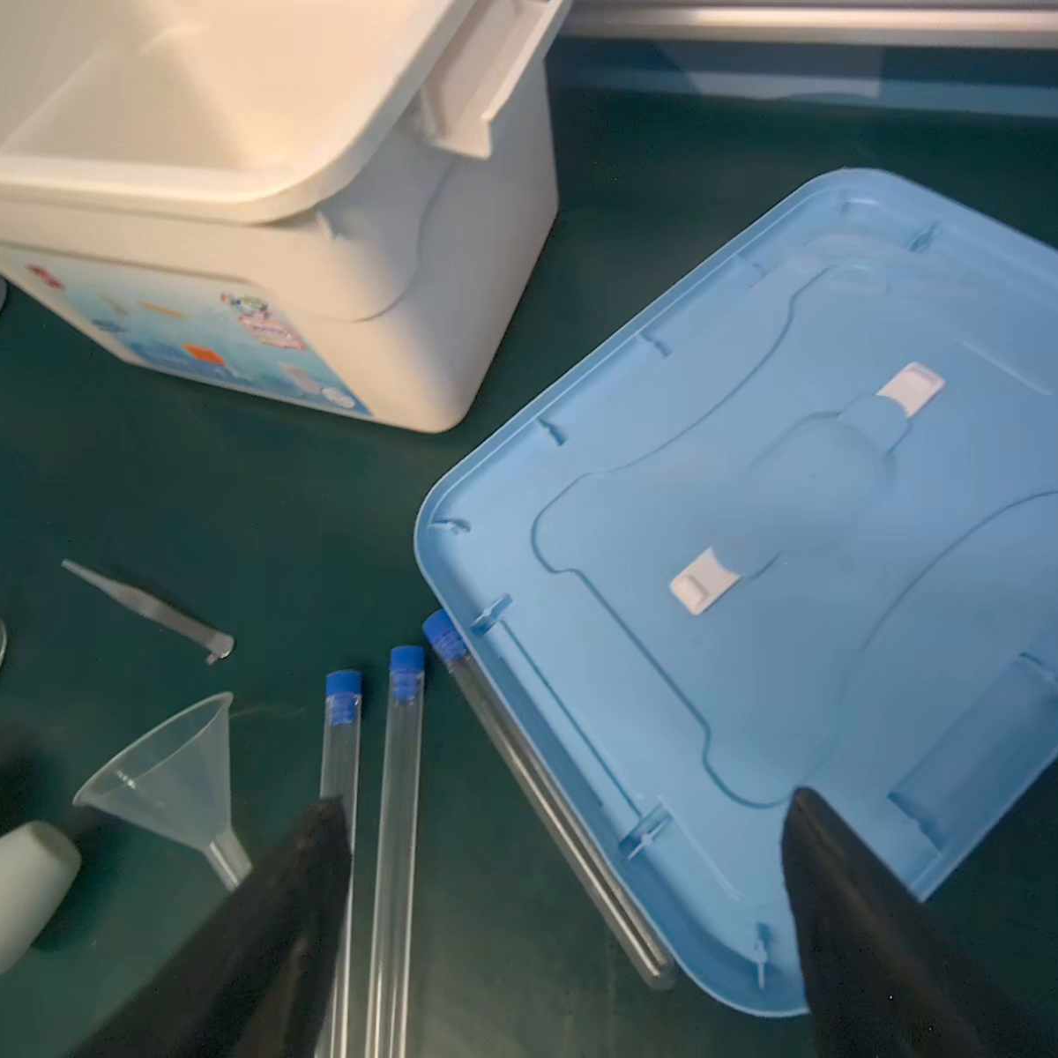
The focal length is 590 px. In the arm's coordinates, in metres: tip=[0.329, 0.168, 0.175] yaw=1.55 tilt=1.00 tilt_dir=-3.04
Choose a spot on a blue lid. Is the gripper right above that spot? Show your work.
Blue lid: at (892, 642)
Where the gripper would land: (621, 835)
Error right in the image ≈ 0.115 m
Error up in the image ≈ 0.063 m
Image right, in the arm's axes = (cos(yaw), sin(yaw)) = (cos(1.55), sin(1.55)) = (0.021, 1.000)
Image up, in the arm's axes = (-sin(yaw), cos(yaw)) = (-1.000, 0.021)
Move = error right · image right + error up · image up = 0.115 · (0.021, 1.000) + 0.063 · (-1.000, 0.021) = (-0.061, 0.116) m
Goal = tip + move = (0.329, 0.168) + (-0.061, 0.116) = (0.268, 0.284) m
Distance to move = √((-0.061)² + 0.116²) = 0.131 m
Lined up (within 0.02 m)? 0.131 ≥ 0.02, so no
